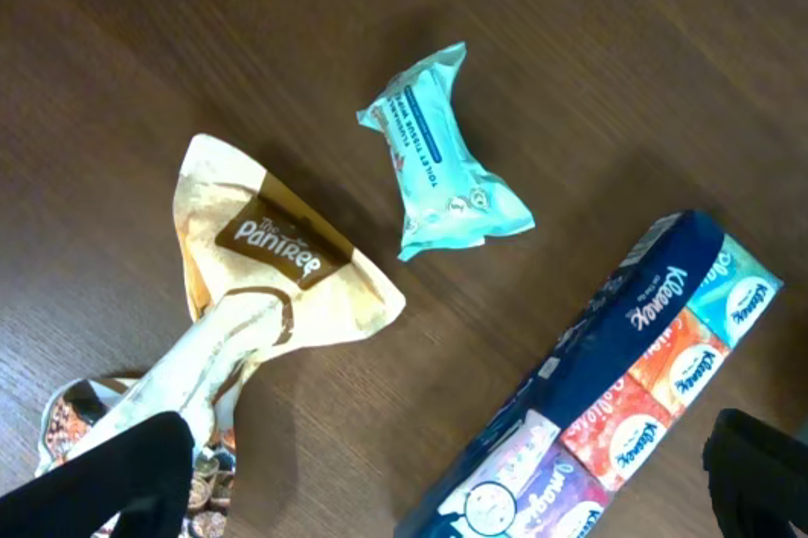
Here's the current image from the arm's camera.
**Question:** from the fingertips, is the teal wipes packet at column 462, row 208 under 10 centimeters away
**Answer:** No.

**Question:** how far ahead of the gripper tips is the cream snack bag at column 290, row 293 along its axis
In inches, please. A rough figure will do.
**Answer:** Approx. 7 inches.

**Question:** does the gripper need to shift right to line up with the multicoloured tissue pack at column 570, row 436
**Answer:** Yes.

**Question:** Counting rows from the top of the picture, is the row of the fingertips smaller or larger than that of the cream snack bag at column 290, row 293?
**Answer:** The row number is larger for the fingertips.

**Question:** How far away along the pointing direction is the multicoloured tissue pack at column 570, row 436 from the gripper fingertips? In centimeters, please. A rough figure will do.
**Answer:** Approx. 13 centimeters.

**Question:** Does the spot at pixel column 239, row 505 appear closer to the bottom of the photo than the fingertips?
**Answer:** Yes.

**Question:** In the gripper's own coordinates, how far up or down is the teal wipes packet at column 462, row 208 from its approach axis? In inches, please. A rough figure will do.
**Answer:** Down 1 inch.

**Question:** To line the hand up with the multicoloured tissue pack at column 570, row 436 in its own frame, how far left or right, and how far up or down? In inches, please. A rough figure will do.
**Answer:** Right 2 inches and down 5 inches.

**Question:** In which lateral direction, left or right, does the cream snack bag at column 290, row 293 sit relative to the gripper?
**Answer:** Left.

